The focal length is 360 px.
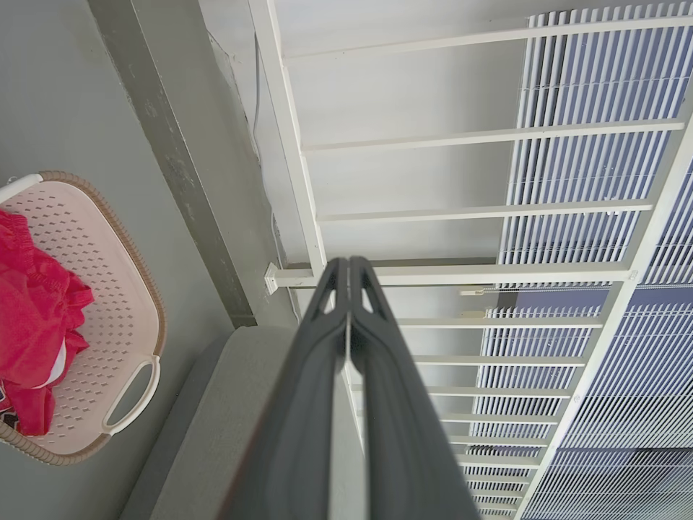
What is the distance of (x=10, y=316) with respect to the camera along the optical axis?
0.319 meters

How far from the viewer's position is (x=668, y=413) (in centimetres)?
136.7

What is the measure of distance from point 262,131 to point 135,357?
2.403 feet

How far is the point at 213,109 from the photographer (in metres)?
0.767

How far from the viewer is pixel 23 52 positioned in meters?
0.417

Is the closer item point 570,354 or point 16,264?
point 16,264

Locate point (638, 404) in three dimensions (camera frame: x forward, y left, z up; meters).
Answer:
(1.352, -1.127, -0.558)

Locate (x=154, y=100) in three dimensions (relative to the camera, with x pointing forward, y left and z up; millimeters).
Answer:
(608, 349, 292)

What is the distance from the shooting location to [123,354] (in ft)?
1.553

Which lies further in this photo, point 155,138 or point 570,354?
point 570,354

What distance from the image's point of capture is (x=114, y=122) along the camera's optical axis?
0.575m

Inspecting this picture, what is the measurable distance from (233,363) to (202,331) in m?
0.184

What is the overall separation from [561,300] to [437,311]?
0.381m

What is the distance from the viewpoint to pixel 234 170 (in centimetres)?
86.4

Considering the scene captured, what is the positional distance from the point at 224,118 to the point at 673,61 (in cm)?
96.4

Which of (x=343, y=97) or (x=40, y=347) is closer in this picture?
(x=40, y=347)

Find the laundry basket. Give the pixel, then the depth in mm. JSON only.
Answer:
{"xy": [89, 237], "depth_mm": 421}

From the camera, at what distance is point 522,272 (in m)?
0.961
